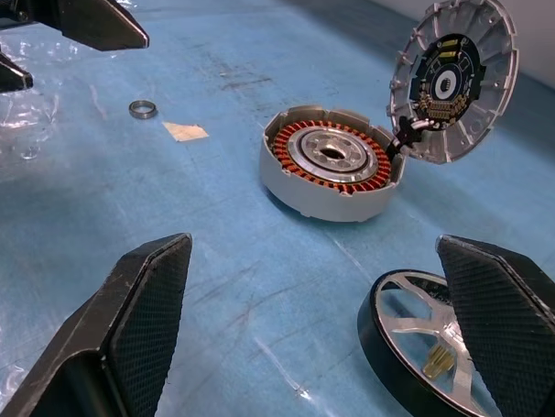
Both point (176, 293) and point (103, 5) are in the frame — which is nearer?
point (176, 293)

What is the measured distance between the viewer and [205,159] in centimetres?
25.1

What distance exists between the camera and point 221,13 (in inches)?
18.44

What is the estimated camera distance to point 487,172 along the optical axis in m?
0.300

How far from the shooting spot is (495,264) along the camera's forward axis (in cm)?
7.8

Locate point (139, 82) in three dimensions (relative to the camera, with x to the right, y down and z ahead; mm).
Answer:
(-120, -109, 312)

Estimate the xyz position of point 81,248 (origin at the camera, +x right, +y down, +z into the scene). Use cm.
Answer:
(-10.1, 2.1, 18.5)

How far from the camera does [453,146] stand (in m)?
0.203

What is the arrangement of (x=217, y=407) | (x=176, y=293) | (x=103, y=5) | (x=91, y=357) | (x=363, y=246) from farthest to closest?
(x=363, y=246)
(x=103, y=5)
(x=217, y=407)
(x=176, y=293)
(x=91, y=357)

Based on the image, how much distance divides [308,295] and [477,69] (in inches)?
5.76

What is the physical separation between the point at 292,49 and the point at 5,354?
391 mm

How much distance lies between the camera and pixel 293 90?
0.348 m

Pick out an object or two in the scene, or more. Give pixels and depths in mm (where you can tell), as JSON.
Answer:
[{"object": "small metal ring", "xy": [142, 108]}, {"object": "rotor", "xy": [433, 359], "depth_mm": 157}]

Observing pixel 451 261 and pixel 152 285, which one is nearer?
pixel 152 285

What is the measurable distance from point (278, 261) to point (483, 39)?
154 millimetres

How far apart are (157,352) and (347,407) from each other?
0.109 m

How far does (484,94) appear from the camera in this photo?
0.186 meters

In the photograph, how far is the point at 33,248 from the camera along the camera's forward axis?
7.11 inches
